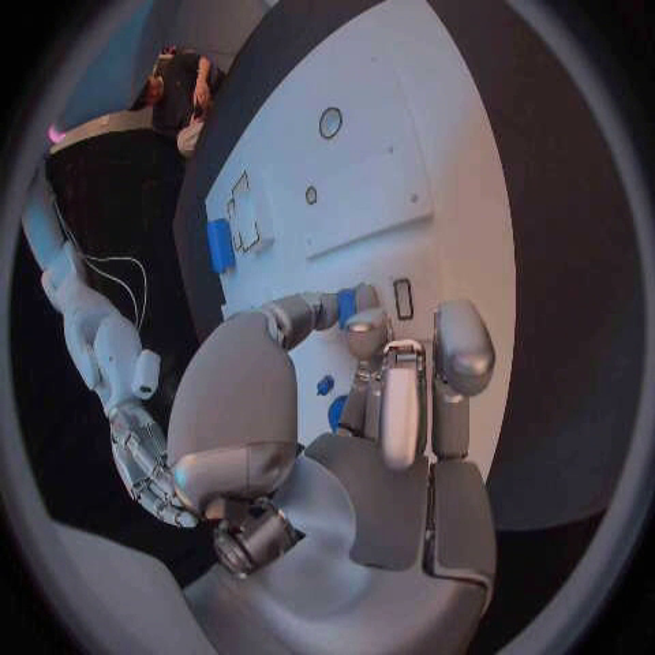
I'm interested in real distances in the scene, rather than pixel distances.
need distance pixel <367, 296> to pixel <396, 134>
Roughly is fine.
93 mm
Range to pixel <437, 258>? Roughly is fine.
107 mm
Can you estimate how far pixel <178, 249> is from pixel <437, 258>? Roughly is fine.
737 mm
